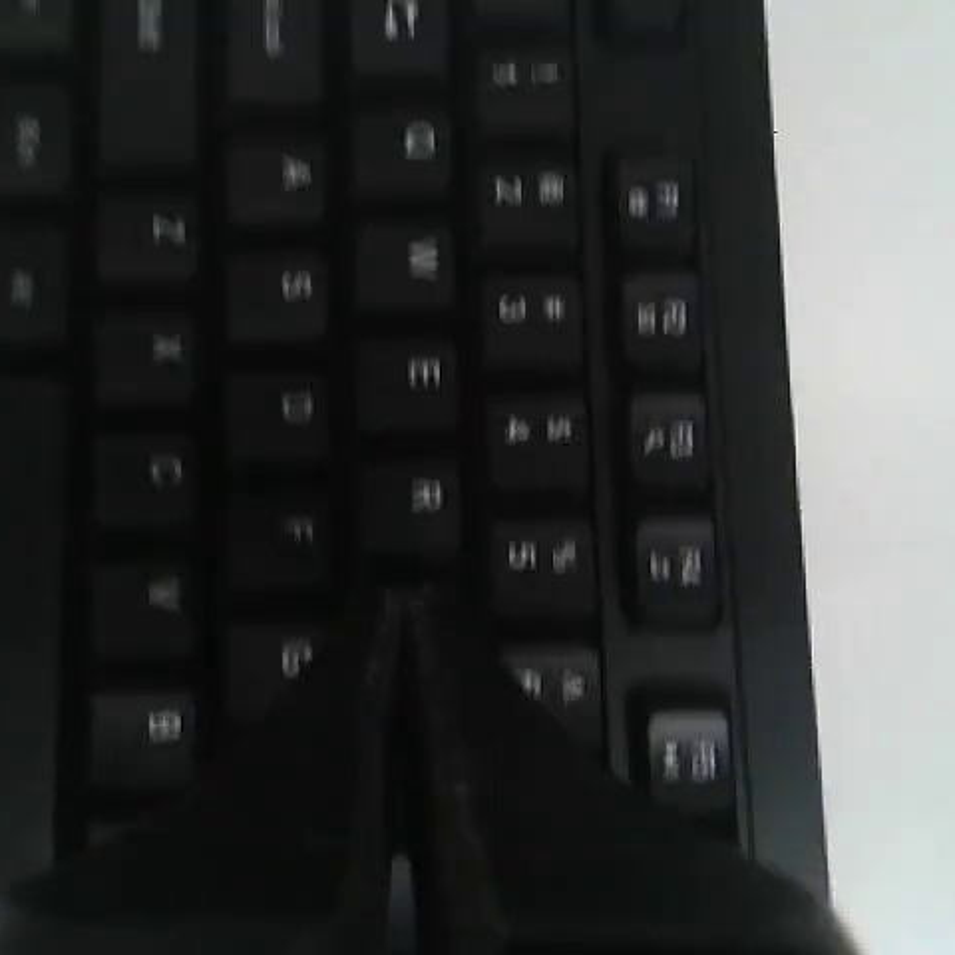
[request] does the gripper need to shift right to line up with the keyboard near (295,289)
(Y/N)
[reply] N.
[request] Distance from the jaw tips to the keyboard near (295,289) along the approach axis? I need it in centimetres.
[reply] That'd be 5cm.
